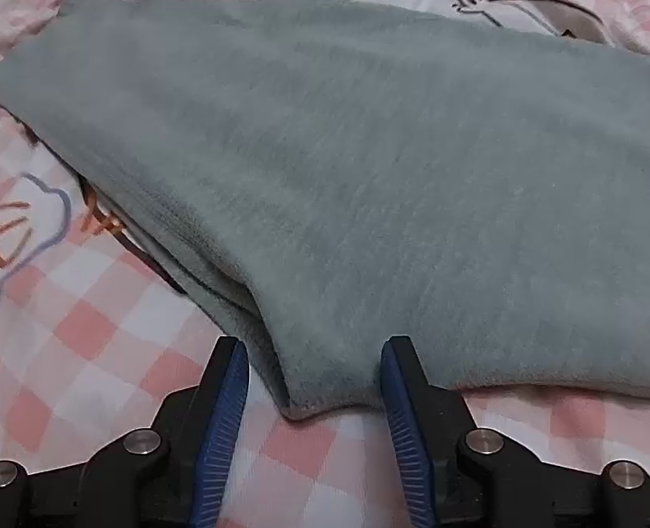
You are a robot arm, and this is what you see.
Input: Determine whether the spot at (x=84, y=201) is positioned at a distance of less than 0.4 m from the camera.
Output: Yes
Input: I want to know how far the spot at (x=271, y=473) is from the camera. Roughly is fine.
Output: 11 cm
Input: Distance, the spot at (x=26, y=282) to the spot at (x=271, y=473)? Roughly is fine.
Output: 11 cm
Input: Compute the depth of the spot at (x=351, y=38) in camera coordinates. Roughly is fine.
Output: 24 cm
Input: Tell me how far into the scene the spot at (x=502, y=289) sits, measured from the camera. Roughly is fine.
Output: 14 cm
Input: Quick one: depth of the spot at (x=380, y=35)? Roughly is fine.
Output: 23 cm
